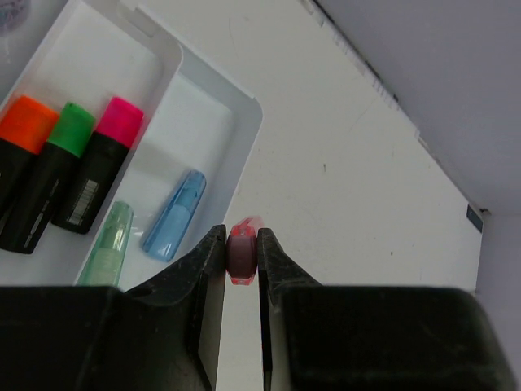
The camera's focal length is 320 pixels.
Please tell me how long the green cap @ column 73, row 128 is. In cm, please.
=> roughly 3.1 cm
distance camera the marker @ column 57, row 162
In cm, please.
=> roughly 21.3 cm
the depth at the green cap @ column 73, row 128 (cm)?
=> roughly 21.9 cm
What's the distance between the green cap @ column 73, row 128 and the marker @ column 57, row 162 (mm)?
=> roughly 26 mm
